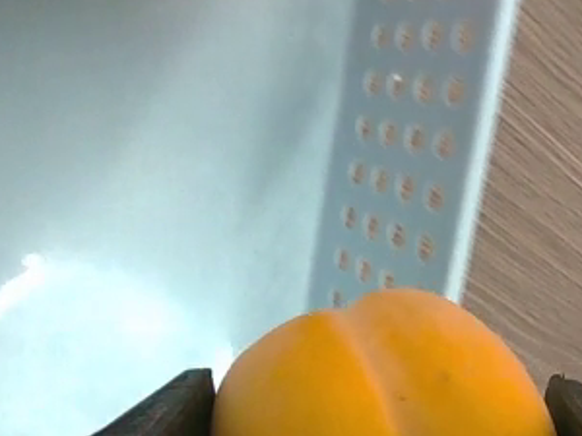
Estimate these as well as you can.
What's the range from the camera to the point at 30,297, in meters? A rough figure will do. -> Around 0.25 m
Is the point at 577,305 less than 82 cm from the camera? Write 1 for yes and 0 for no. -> 1
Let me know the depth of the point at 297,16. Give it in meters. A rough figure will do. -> Around 0.26 m
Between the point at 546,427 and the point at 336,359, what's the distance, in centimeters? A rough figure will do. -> Around 4 cm
